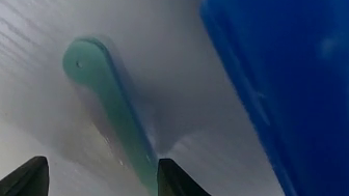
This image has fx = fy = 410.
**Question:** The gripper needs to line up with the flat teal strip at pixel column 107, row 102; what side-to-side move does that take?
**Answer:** right 0.2 cm

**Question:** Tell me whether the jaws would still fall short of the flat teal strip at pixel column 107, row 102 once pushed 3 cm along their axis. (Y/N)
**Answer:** N

